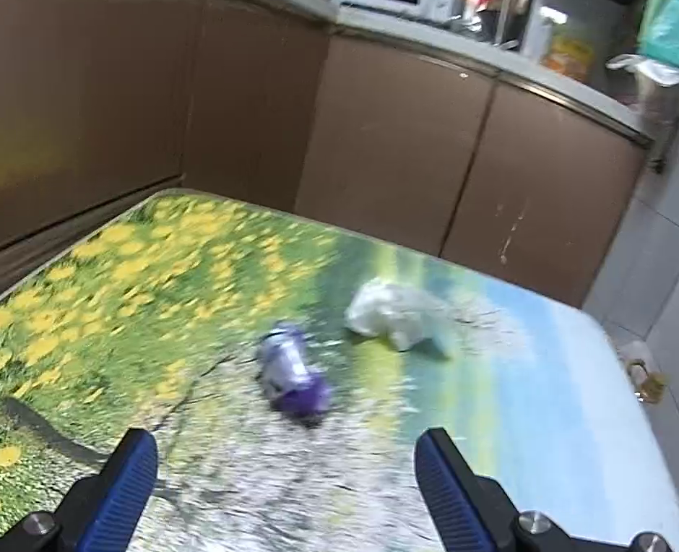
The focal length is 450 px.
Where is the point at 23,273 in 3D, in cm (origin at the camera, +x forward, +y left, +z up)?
(40.8, 35.3, 1.0)

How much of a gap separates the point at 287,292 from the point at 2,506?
280mm

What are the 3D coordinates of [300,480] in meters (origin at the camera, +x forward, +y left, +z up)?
(0.219, 0.019, -0.109)

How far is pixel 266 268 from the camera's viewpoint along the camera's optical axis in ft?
1.353

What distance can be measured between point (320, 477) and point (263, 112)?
83.4cm

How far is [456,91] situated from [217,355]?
1.015m

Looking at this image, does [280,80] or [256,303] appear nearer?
[256,303]

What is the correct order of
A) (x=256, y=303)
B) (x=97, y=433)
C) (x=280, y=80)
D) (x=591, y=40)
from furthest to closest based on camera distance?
(x=591, y=40) → (x=280, y=80) → (x=256, y=303) → (x=97, y=433)

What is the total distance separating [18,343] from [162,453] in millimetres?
139

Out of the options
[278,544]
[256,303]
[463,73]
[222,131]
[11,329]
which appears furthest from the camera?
[463,73]

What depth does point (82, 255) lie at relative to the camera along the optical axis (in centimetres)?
35.6

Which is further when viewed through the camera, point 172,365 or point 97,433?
point 172,365

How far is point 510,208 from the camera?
113.4 centimetres

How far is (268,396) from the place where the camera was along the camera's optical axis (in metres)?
0.269

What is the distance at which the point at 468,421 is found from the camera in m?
0.294

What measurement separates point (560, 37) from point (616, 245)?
814mm

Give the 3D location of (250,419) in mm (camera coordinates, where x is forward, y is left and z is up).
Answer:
(249, 52, -85)

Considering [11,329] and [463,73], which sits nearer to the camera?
[11,329]

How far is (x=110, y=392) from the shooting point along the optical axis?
9.21 inches

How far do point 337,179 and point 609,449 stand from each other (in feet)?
3.483

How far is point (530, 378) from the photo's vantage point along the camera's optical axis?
0.360 metres

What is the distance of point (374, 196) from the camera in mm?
1239

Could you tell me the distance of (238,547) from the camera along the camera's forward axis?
174mm
